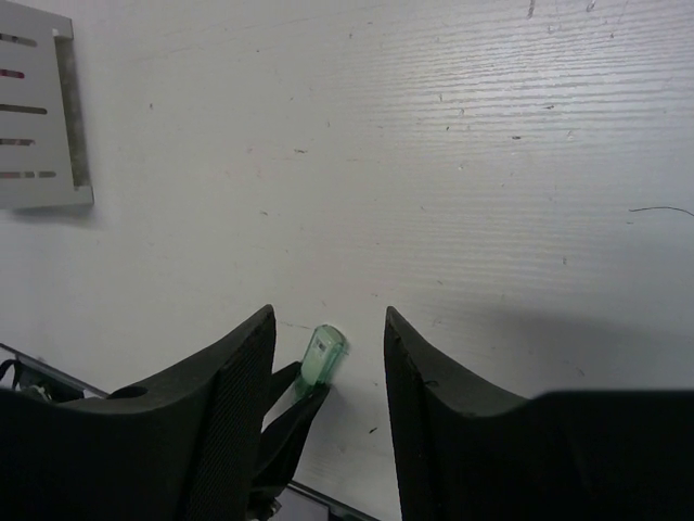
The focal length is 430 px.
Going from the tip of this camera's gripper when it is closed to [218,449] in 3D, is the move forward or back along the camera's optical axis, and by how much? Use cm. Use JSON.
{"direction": "back", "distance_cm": 6.5}

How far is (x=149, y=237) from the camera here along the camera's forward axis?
0.434 m

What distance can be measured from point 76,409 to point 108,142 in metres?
0.476

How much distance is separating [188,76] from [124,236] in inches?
7.64

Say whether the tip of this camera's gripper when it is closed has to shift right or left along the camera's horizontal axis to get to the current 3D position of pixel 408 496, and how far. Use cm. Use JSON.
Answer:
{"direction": "right", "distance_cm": 2.0}

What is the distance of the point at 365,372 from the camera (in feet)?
1.066

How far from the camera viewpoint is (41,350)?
0.636 metres

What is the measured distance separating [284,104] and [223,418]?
27.3cm

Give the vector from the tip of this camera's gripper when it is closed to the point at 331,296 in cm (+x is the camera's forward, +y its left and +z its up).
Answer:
(17.8, 0.6, -0.6)

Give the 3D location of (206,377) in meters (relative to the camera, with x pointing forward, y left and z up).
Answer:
(0.084, 0.028, -0.022)

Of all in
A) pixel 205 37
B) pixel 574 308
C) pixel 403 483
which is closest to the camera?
pixel 403 483

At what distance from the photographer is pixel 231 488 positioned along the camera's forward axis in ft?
0.307

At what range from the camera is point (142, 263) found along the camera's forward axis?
450 mm

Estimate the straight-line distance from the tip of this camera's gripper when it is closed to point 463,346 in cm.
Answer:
15.8

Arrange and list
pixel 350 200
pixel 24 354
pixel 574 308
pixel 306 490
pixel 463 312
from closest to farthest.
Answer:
pixel 574 308
pixel 463 312
pixel 350 200
pixel 306 490
pixel 24 354

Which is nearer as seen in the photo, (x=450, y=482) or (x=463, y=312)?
(x=450, y=482)

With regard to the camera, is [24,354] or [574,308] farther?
[24,354]

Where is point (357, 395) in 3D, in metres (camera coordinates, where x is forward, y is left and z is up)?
(0.334, -0.008, -0.101)

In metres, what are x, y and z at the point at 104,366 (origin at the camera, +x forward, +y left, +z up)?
(0.541, 0.312, -0.128)

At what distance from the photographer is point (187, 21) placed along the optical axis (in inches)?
13.71

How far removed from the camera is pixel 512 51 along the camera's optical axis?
9.00 inches

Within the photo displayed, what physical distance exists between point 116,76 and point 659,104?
444 mm

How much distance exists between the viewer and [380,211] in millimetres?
291

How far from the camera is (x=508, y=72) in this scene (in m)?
0.232

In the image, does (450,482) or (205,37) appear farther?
(205,37)

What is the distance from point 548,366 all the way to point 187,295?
328 mm

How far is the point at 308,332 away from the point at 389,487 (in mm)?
139
